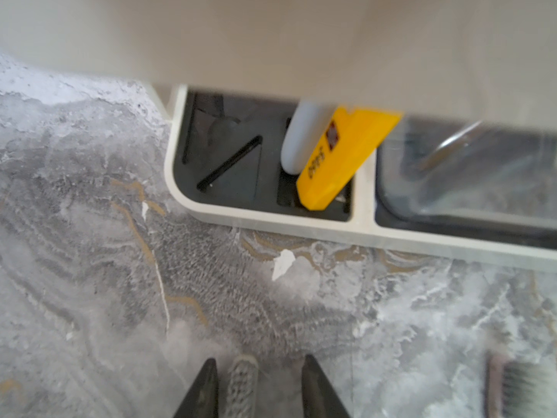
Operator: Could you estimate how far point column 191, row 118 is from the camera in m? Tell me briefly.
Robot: Close to 0.100 metres.
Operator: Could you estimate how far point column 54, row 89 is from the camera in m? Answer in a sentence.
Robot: The camera is 0.114 metres from point column 54, row 89.
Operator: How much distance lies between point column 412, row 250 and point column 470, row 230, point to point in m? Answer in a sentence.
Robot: My estimate is 0.019 metres.
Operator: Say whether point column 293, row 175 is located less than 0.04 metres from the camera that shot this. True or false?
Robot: False.
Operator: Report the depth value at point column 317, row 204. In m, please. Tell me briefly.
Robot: About 0.095 metres.
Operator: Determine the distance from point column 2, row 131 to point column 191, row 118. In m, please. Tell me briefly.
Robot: ~0.091 metres
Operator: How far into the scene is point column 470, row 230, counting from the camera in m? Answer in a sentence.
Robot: Its depth is about 0.095 metres.
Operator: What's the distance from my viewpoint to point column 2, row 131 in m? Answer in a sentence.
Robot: Point column 2, row 131 sits about 0.109 metres away.
